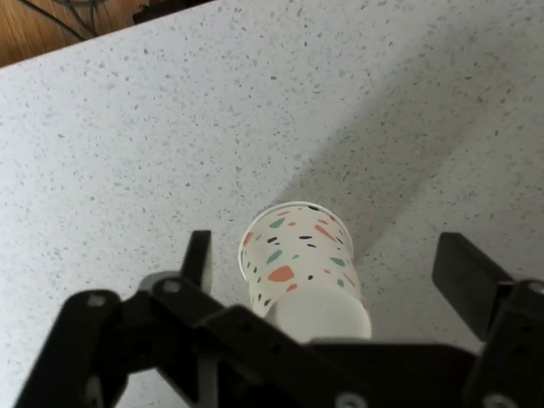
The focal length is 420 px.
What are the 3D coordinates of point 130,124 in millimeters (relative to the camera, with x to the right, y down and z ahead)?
(-105, -59, 301)

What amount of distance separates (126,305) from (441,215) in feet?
0.898

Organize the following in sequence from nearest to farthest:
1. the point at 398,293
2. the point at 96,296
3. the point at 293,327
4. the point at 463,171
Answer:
the point at 96,296, the point at 293,327, the point at 463,171, the point at 398,293

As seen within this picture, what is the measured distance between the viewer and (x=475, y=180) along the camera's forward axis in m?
0.321

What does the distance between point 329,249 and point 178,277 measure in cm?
14.9

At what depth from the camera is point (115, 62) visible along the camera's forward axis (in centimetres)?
29.0

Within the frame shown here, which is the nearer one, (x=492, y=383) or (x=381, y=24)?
(x=492, y=383)

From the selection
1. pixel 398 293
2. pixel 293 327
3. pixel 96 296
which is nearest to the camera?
pixel 96 296

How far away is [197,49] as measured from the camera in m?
0.290

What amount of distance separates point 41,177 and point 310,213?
20.6cm

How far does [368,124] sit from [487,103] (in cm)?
8.4

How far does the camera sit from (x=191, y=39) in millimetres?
288

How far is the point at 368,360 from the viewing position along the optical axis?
0.092 metres

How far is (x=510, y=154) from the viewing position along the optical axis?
0.316 meters

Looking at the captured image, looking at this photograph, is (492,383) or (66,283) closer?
(492,383)

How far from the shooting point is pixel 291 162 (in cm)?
31.3

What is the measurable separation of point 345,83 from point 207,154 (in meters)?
0.112

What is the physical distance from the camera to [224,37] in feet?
0.948

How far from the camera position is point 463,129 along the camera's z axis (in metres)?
0.311

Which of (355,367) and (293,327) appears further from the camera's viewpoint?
(293,327)

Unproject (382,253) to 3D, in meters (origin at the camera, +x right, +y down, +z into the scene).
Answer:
(0.086, 0.039, 0.333)

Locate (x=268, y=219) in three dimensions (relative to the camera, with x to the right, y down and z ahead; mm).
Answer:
(-3, 12, 307)

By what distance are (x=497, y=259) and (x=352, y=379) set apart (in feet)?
1.010
